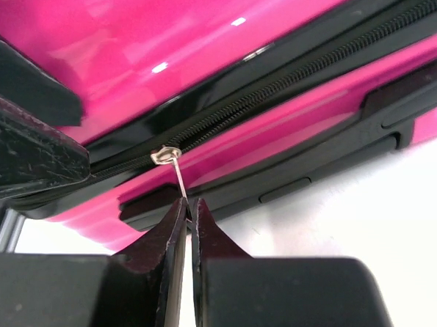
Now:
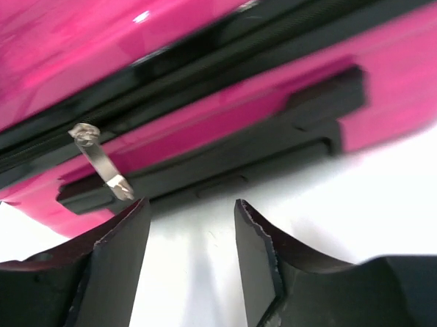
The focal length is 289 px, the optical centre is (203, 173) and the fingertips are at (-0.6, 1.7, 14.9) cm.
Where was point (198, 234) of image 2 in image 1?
[241, 232]
